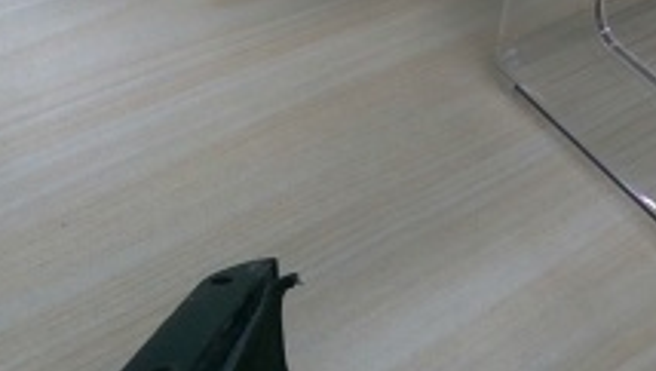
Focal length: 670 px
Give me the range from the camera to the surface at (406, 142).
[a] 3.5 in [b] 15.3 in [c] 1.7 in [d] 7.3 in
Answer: [d] 7.3 in
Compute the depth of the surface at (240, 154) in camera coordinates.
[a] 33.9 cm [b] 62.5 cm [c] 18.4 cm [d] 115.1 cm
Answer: [c] 18.4 cm
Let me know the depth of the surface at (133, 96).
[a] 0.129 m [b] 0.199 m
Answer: [b] 0.199 m
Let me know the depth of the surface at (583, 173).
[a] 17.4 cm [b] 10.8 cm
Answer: [a] 17.4 cm
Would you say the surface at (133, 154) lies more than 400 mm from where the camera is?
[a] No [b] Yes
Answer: [a] No
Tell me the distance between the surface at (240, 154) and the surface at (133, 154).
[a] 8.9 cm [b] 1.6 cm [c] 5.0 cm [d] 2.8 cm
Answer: [d] 2.8 cm
